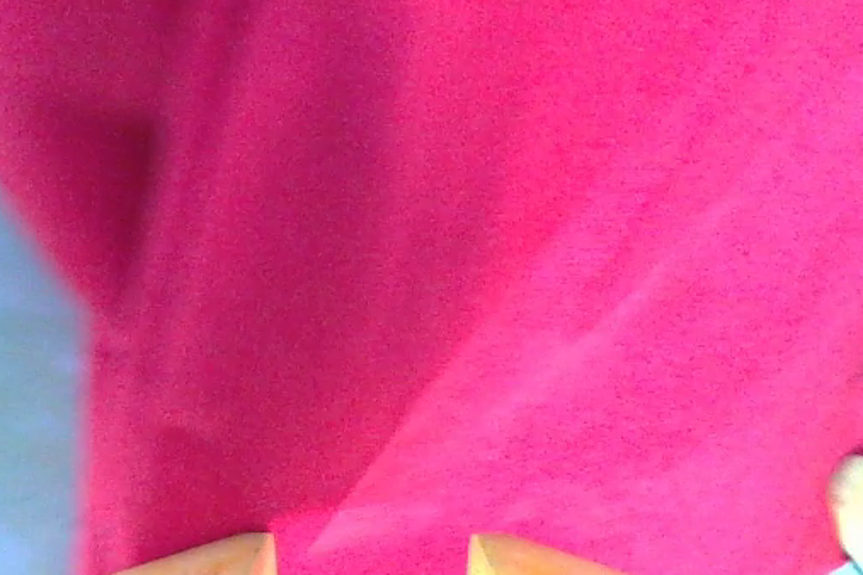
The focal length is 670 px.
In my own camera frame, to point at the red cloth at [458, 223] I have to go up.
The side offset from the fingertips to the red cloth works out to 1.3 cm to the right.
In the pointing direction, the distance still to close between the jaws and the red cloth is 2.6 cm.
